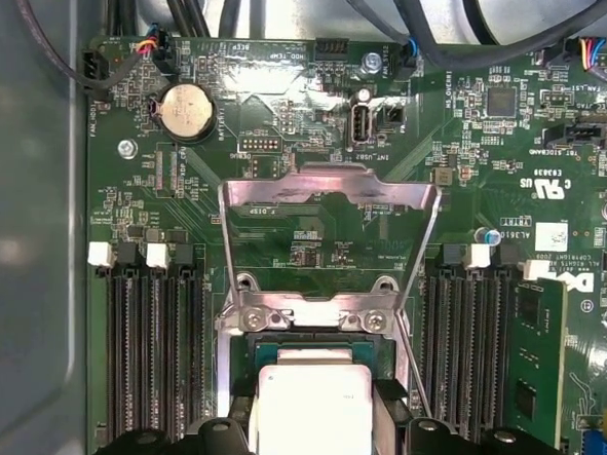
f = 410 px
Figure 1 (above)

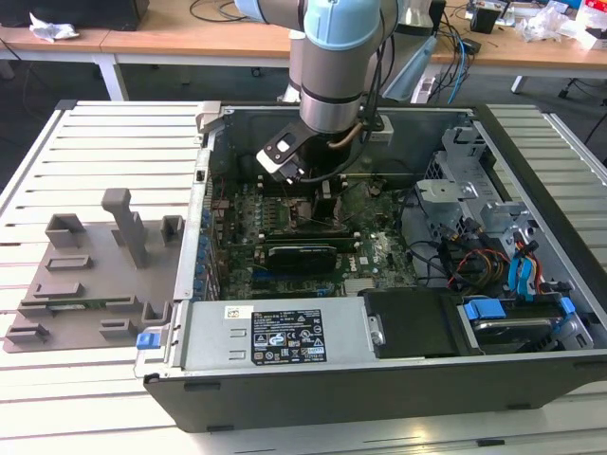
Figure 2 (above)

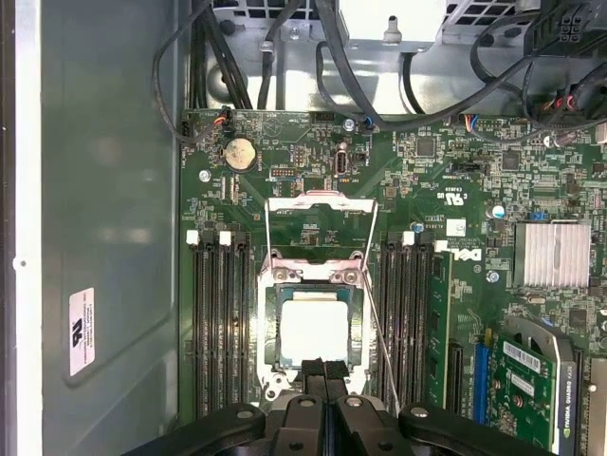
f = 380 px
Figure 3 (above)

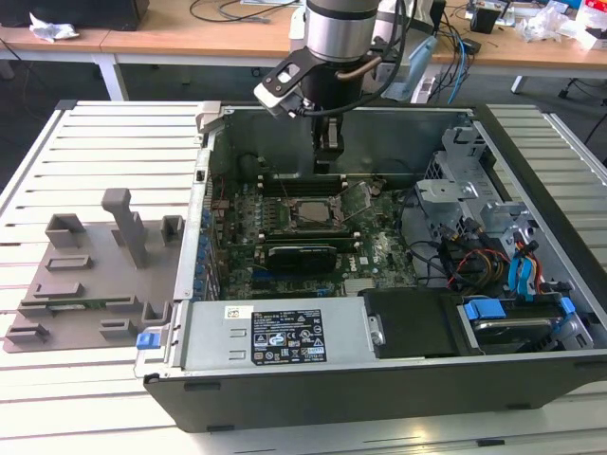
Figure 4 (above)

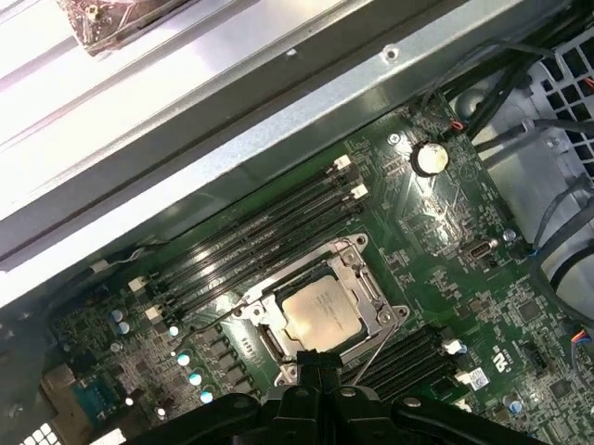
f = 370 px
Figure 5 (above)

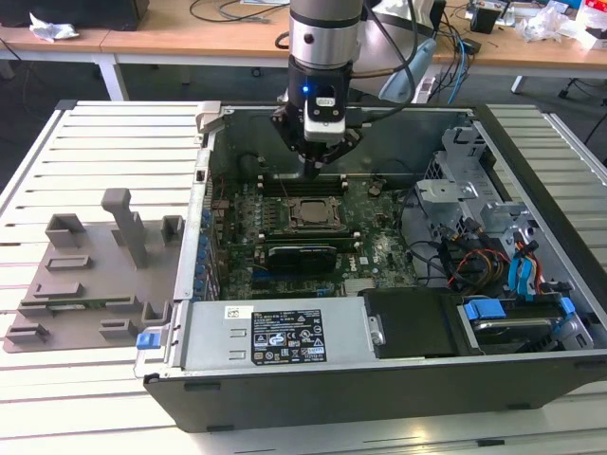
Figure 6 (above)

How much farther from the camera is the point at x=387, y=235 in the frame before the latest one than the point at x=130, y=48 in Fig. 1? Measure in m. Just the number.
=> 0.087
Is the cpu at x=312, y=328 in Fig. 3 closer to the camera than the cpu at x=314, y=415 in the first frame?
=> no
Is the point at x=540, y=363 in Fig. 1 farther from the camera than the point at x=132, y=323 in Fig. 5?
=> no
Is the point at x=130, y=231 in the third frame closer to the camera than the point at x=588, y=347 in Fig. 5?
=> yes
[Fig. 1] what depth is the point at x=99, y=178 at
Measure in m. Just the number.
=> 0.159
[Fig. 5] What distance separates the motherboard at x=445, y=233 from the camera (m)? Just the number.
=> 0.246
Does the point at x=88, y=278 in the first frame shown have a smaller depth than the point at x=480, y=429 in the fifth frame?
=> no
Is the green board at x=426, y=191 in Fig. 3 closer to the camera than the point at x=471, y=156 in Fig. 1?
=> no
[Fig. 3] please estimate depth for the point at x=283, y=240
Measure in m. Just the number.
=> 0.253
